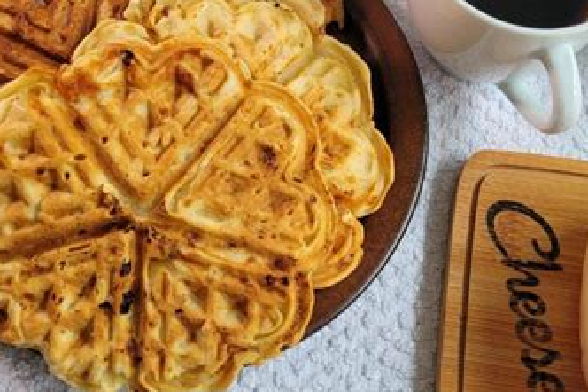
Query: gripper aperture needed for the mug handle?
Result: 0.035 meters
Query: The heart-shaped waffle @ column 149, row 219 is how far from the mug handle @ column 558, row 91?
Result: 0.178 meters
